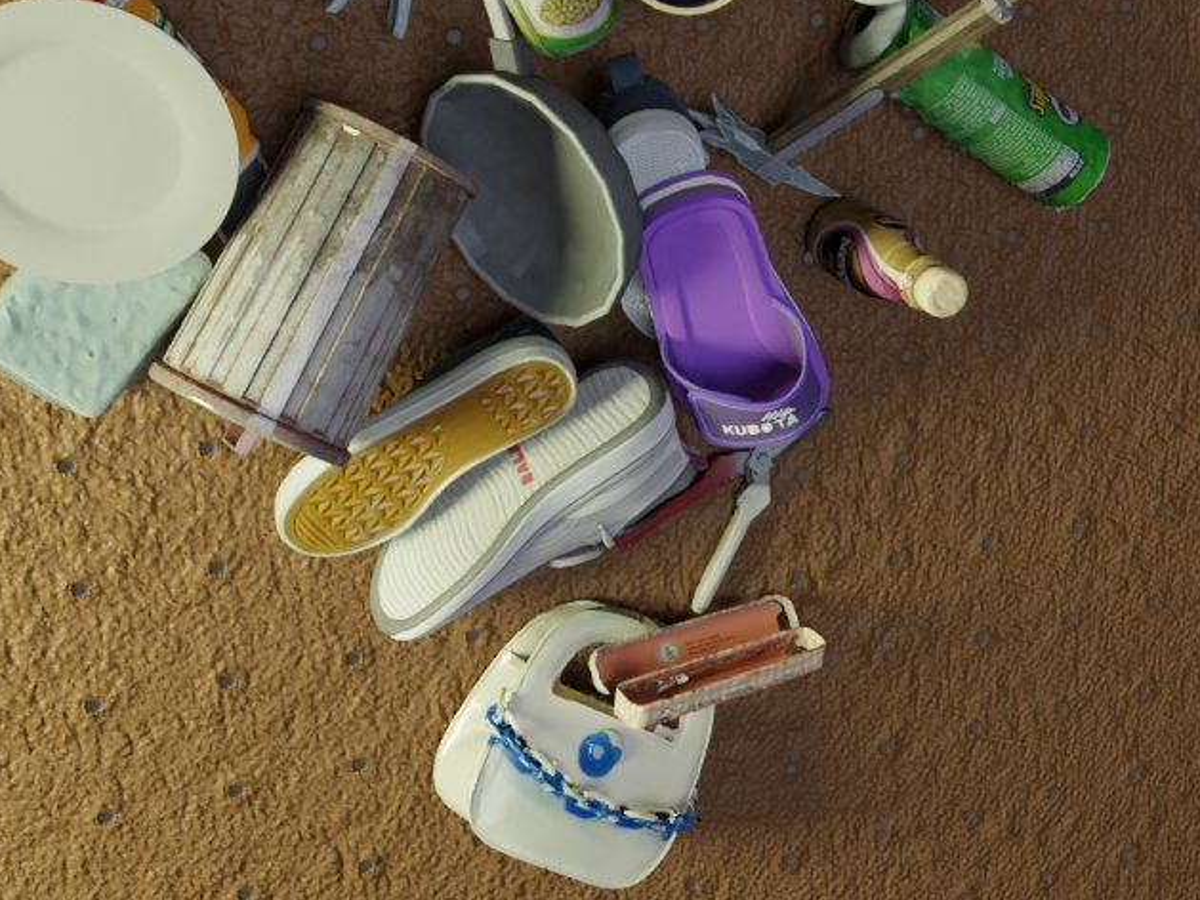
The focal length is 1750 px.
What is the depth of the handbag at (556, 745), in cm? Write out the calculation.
Opposite edges: (647, 616), (513, 859)
Actual span across the line of sight ≈ 20.9 cm
Apparent span = √((647 - 513)² + (859 - 616)²) = 277 px
Depth = focal length · actual span / apparent span = 1750 · 20.9 / 277 = 132.0 cm
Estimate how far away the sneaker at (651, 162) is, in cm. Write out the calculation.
Opposite edges: (620, 54), (655, 337)
Actual span across the line of sight ≈ 19.5 cm
Apparent span = √((655 - 620)² + (337 - 54)²) = 285 px
Depth = focal length · actual span / apparent span = 1750 · 19.5 / 285 = 119.7 cm
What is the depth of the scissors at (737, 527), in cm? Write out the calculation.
Opposite edges: (612, 546), (799, 437)
Actual span across the line of sight ≈ 16.5 cm
Apparent span = √((799 - 612)² + (546 - 437)²) = 216 px
Depth = focal length · actual span / apparent span = 1750 · 16.5 / 216 = 133.7 cm
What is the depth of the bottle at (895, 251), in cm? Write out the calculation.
Opposite edges: (809, 218), (967, 302)
Actual span across the line of sight ≈ 12.6 cm
Apparent span = √((967 - 809)² + (302 - 218)²) = 179 px
Depth = focal length · actual span / apparent span = 1750 · 12.6 / 179 = 123.2 cm
